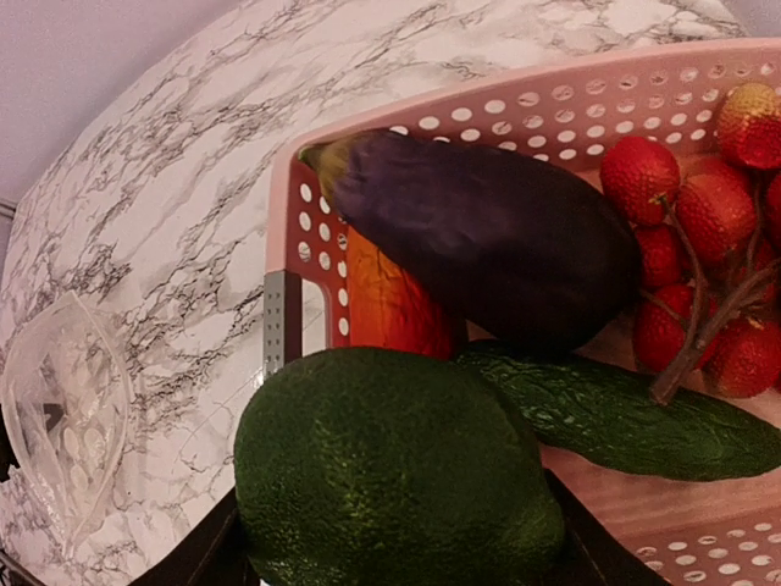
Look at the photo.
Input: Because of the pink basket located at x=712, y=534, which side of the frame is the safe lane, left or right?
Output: left
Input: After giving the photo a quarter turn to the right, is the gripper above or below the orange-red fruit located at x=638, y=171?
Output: above
